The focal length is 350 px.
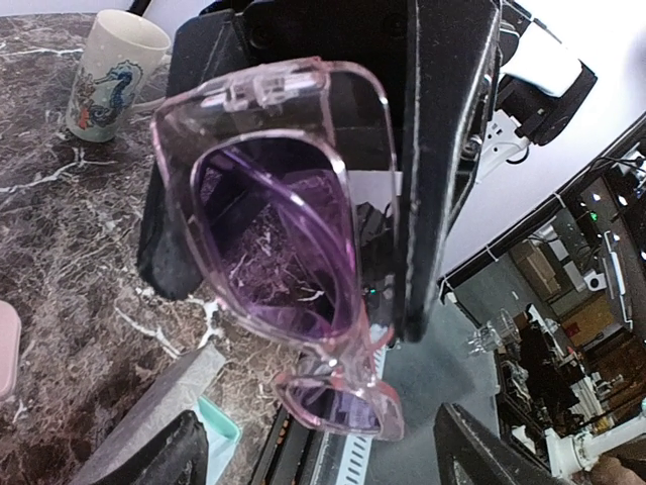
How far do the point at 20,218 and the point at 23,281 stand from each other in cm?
6.4

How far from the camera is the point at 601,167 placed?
567 millimetres

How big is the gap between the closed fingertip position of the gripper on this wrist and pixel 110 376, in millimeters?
214

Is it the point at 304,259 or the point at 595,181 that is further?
the point at 595,181

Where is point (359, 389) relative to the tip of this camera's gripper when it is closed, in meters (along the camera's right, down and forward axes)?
(0.011, -0.011, 0.003)

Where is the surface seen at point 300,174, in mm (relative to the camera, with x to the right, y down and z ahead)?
(-3, -12, 61)

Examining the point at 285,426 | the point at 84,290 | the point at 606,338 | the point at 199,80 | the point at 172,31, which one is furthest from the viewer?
the point at 606,338

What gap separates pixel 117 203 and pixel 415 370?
0.479 metres

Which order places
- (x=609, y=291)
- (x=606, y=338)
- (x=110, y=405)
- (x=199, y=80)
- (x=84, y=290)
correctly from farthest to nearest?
(x=606, y=338) → (x=609, y=291) → (x=84, y=290) → (x=110, y=405) → (x=199, y=80)

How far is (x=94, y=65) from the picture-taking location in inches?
10.74

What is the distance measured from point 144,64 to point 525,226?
76.4 cm

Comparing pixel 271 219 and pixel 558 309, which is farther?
pixel 558 309

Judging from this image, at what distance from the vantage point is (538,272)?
177.94 inches

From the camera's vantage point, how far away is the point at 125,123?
1.321 ft

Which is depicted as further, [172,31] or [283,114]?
[172,31]

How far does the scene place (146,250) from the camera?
6.6cm

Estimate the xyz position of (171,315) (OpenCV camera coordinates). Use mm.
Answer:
(-133, 67, 299)

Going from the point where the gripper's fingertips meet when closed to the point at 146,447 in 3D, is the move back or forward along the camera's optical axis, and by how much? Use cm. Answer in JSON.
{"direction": "back", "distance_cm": 2.6}

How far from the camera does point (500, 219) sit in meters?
0.697

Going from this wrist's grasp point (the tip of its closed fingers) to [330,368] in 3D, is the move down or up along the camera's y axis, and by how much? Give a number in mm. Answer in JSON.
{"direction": "up", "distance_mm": 20}

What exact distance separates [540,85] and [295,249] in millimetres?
354

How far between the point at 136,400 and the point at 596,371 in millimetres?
5057

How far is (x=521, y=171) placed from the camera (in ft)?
2.094

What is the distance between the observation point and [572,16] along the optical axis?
1.460ft

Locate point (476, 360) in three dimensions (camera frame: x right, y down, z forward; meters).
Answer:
(0.372, 0.266, 0.706)

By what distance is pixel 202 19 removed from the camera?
8.3 centimetres

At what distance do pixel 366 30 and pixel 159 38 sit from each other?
35.7 cm
